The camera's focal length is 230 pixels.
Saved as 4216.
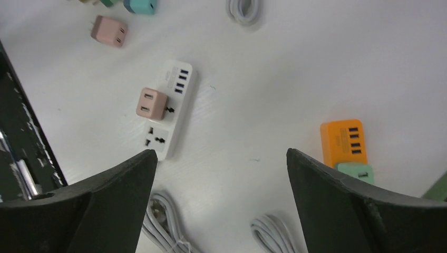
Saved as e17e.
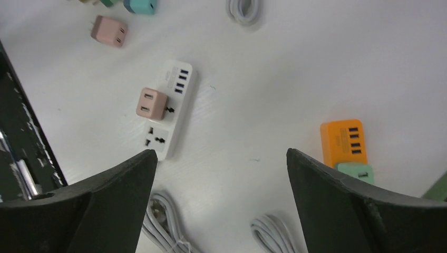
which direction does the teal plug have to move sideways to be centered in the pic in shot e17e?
left

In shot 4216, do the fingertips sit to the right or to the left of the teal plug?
left

